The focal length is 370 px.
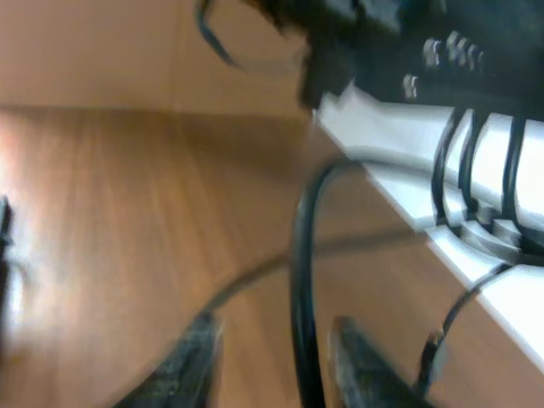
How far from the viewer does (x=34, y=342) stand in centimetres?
43.2

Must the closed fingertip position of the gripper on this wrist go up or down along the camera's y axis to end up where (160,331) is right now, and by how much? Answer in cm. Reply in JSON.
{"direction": "down", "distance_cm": 13.1}

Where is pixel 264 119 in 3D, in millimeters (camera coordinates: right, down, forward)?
(-21, -246, 1073)

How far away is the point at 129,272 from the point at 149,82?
0.544 meters

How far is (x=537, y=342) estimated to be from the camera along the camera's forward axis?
1.895 ft

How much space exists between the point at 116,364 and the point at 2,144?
0.520 meters

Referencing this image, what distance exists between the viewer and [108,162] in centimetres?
73.6

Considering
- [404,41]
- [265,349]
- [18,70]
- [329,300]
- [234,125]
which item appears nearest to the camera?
[404,41]

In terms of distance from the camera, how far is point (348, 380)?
8.0 centimetres

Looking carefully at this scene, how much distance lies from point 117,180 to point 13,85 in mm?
355

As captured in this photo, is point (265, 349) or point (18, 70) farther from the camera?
point (18, 70)

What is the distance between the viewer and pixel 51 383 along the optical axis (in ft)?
1.317

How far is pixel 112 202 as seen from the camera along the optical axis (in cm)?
64.7

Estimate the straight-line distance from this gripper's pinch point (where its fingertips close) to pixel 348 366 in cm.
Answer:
2.2

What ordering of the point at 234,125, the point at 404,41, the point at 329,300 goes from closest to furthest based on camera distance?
the point at 404,41, the point at 329,300, the point at 234,125

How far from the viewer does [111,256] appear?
0.555 meters

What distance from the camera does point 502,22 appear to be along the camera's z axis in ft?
0.451

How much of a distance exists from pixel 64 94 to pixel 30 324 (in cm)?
58.9

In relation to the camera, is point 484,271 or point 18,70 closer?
point 484,271

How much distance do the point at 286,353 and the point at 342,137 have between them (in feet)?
2.208

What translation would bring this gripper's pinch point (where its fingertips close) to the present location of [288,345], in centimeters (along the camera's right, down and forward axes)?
(2.1, 16.0, 41.2)

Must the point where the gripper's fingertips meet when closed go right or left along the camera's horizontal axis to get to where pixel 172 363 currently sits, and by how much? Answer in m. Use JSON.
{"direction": "left", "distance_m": 0.020}

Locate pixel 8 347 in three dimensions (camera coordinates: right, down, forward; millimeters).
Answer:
(-299, 163, 421)

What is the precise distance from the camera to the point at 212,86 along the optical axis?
0.969 m

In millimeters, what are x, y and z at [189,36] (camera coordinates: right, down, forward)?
(-193, -393, 865)

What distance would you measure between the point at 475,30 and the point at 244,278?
0.500 metres

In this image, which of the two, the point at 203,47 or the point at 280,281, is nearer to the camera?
the point at 280,281
